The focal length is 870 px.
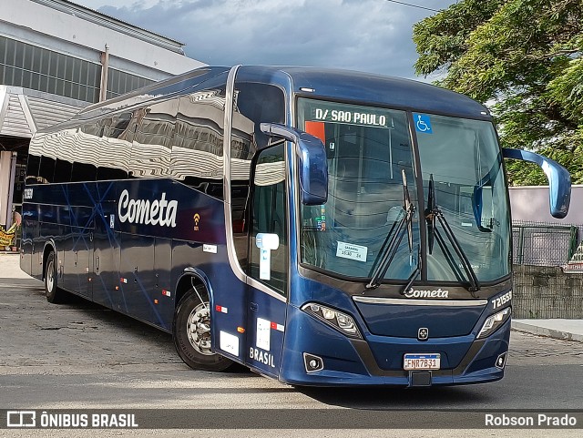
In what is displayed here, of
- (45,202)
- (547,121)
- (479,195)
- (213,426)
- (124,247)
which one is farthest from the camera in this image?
(547,121)

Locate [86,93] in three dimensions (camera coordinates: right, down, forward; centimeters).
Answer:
(-1233, -755, 5253)

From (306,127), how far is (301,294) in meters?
1.57

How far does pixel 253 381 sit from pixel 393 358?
6.38 ft

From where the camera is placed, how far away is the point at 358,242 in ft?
25.9

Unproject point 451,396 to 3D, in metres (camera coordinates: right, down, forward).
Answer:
(1.67, 1.85, 9.12)

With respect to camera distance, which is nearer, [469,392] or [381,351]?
[381,351]

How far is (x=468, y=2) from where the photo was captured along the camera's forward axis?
105 ft

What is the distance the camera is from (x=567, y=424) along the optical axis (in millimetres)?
7863

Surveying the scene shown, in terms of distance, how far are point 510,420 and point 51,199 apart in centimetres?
1056

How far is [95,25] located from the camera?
52969 mm

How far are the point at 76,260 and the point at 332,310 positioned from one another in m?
7.61

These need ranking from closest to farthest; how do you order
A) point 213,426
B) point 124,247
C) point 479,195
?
point 213,426 < point 479,195 < point 124,247

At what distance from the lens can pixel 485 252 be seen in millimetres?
8422

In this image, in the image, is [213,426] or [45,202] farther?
[45,202]

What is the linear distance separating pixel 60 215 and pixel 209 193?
659 centimetres

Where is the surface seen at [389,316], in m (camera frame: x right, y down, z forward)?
(0.89, 0.88, 7.92)

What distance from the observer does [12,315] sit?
13922 mm

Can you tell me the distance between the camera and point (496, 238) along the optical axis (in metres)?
8.51

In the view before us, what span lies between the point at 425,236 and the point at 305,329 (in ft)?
4.68

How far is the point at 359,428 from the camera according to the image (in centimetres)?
735

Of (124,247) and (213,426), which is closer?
(213,426)

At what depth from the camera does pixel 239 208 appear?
9.00m
